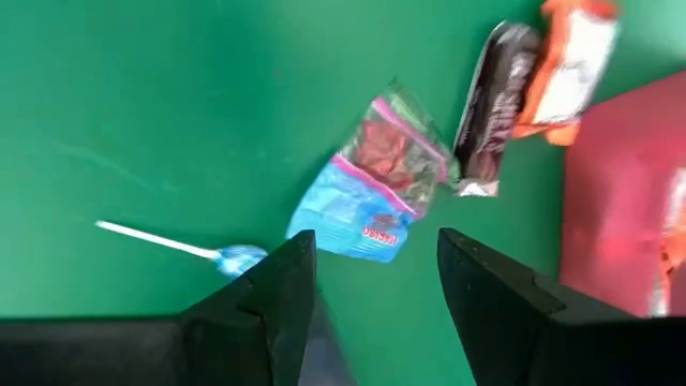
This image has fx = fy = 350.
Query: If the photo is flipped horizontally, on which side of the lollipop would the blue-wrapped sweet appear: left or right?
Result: left
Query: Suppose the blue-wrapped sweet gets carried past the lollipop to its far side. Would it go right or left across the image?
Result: left
